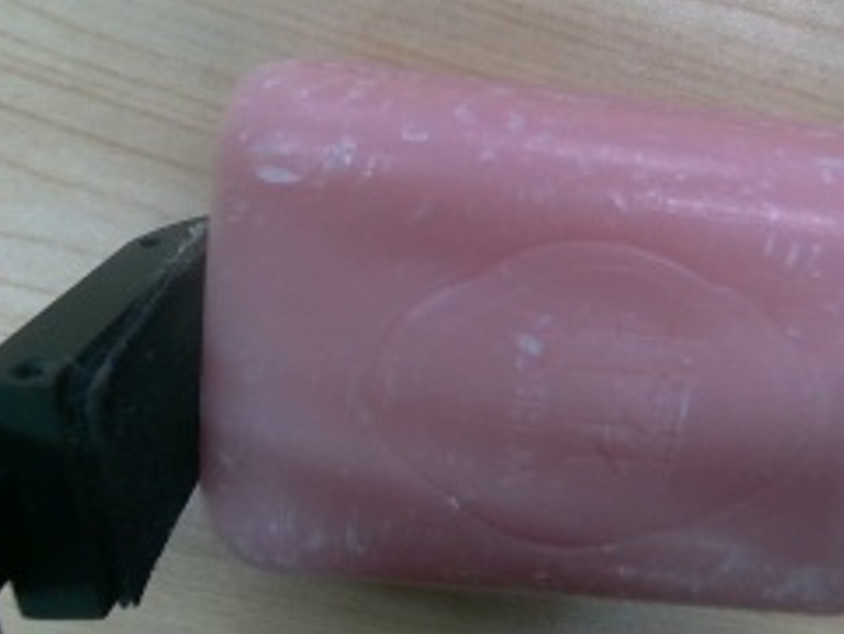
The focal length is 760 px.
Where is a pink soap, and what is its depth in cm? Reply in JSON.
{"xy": [593, 320], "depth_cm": 6.6}
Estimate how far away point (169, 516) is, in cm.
7.1
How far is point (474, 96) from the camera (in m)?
0.07
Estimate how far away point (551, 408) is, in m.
0.07
